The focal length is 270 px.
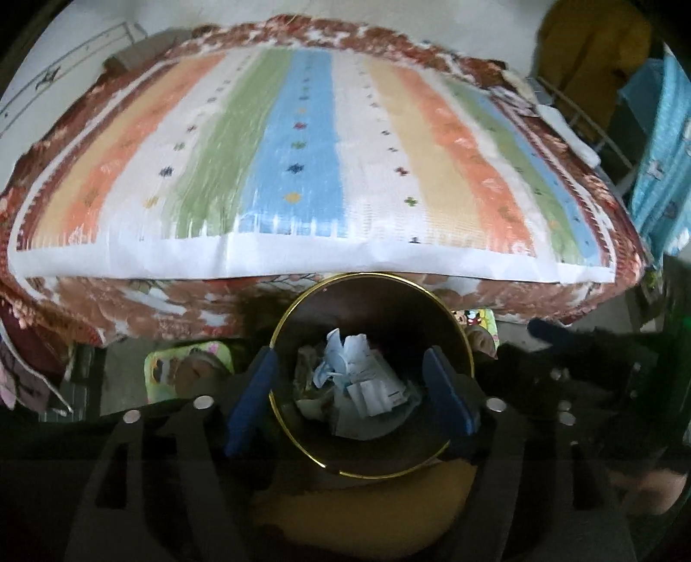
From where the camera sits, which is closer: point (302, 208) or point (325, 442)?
point (302, 208)

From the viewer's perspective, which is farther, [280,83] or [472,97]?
[472,97]

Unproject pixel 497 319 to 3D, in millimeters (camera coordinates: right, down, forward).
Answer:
(485, 108, 771)

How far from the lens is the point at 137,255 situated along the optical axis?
0.241 metres

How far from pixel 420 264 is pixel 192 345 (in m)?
0.476

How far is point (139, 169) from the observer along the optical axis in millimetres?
268

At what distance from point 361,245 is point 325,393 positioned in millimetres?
248

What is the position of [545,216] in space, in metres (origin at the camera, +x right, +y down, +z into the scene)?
(0.376, -0.133, 0.397)

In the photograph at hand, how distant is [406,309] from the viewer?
37.5cm

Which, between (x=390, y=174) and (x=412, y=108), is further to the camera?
(x=412, y=108)

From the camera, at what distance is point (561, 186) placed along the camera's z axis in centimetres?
48.6

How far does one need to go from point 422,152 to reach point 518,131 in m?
0.551

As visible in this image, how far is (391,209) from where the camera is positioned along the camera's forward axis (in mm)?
304

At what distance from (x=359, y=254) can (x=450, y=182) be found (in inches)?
7.63

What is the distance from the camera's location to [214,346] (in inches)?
19.16

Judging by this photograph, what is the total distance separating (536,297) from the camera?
1.362ft

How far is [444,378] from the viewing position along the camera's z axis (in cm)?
8.6

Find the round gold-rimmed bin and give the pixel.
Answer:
[302,445]
